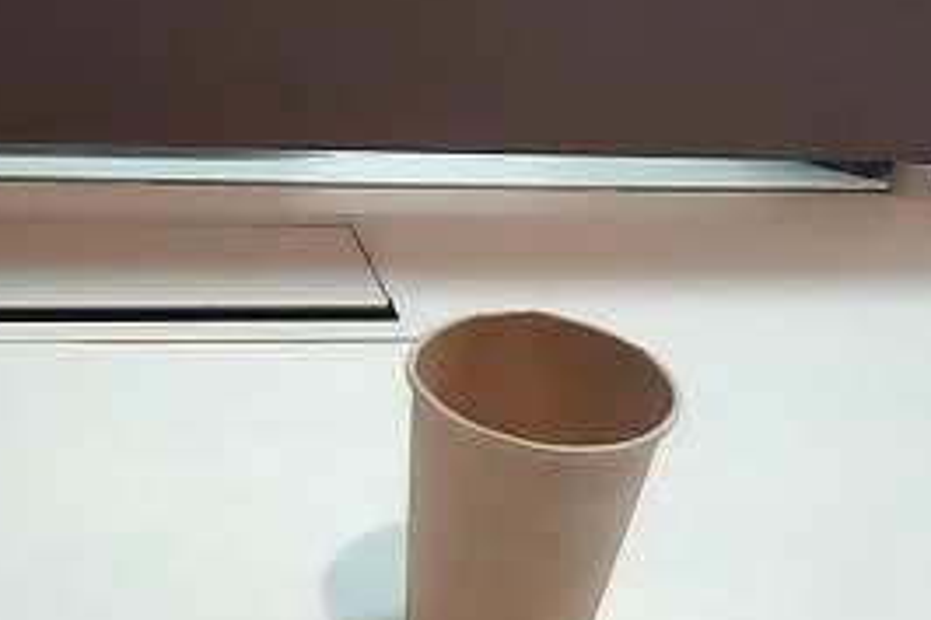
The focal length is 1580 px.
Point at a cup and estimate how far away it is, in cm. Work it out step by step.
Position in the image: (488, 607)
Endpoints: (411, 505), (632, 510)
Span in pixels = sqrt((632 - 411)^2 + (510 - 505)^2) = 221 px
True span ≈ 5.8 cm
Distance = focal length * true span / span in pixels = 1580 * 5.8 / 221 = 41.5 cm
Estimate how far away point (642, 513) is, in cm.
53.6
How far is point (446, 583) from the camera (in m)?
0.426
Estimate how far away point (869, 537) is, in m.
0.540
